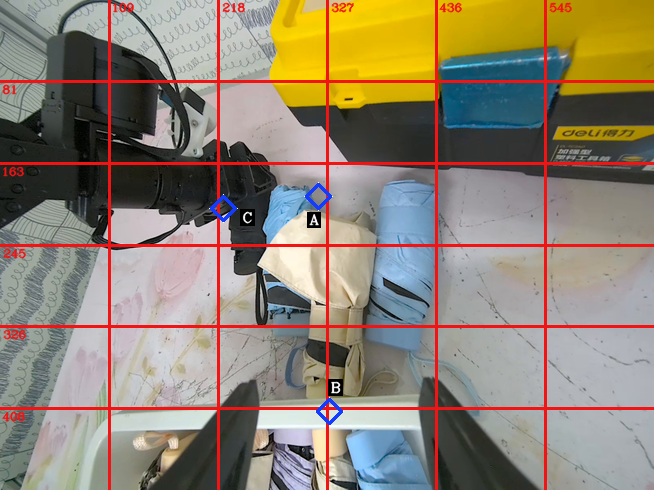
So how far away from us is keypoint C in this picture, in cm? about 33.2 cm
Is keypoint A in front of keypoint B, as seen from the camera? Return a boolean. false
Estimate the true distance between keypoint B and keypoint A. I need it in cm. about 26.9 cm
